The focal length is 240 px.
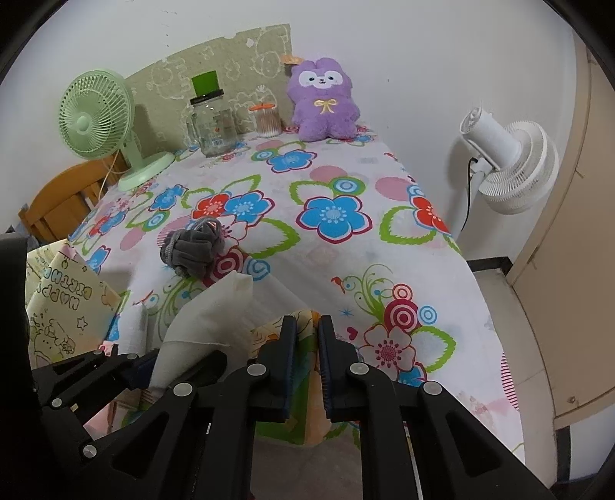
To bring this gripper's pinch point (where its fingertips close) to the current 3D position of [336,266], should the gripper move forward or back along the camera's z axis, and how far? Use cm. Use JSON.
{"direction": "forward", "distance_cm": 8.0}

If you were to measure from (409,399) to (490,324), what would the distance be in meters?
0.145

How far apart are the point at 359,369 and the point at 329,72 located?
542mm

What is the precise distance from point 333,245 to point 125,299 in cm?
23.8

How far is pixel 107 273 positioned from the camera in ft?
0.799

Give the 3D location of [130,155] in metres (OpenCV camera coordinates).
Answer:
(-0.440, -0.271, 0.430)

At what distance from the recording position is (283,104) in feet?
1.616

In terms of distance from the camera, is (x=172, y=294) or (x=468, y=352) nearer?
(x=468, y=352)

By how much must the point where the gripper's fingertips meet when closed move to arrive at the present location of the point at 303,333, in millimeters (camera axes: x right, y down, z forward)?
(-2, -1, -12)

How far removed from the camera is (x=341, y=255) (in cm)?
21.7

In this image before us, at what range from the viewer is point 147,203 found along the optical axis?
355mm

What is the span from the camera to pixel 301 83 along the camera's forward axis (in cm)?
38.6

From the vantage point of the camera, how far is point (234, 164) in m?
0.395

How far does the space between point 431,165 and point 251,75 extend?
56.8cm

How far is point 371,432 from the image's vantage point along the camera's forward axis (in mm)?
51

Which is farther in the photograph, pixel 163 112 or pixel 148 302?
pixel 163 112

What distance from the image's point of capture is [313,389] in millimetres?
102

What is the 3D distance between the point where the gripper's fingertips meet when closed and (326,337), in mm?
30

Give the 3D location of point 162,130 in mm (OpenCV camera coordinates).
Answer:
(-406, -376, 504)

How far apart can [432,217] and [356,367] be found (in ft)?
0.751

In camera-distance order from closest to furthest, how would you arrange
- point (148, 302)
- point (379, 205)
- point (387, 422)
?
point (387, 422), point (148, 302), point (379, 205)

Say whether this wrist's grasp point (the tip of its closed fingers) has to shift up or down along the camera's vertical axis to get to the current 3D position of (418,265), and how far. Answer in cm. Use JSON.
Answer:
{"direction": "up", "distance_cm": 3.5}

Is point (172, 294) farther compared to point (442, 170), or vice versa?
point (442, 170)

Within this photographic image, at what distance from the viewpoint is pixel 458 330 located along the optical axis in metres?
0.153

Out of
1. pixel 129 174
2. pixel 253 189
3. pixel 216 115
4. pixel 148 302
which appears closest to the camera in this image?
pixel 148 302

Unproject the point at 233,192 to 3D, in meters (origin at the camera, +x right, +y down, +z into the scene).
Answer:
(-0.105, -0.103, 0.323)

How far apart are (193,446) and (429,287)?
19.6 centimetres
